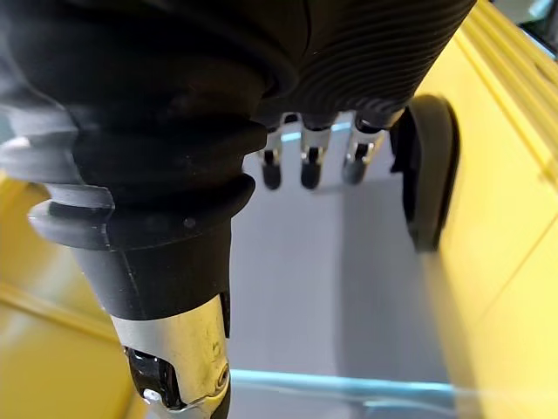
### I'd like the distance from the camera to the point at (335, 113).
[1] 4.9 inches
[2] 10.7 inches
1

### I'd like the distance from the camera to the point at (180, 332).
[1] 3.5 inches
[2] 5.7 inches
[3] 2.2 inches
[4] 9.3 inches
1

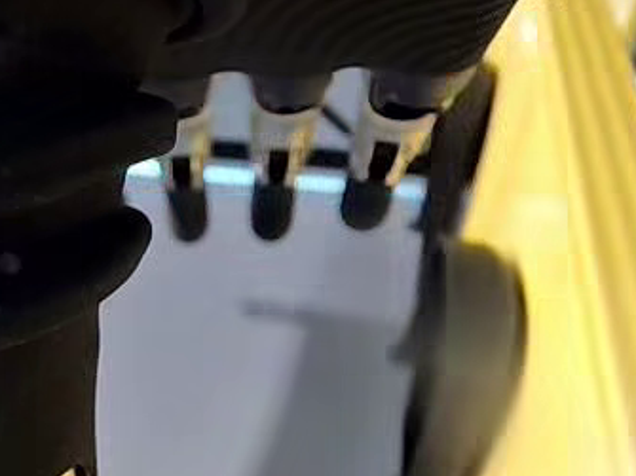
### I'd like the distance from the camera to the point at (323, 69).
[1] 1.7 inches
[2] 1.0 inches
[3] 4.6 inches
[4] 2.8 inches
3

### I'd like the distance from the camera to the point at (145, 112).
[1] 2.0 inches
[2] 2.9 inches
[3] 4.1 inches
2

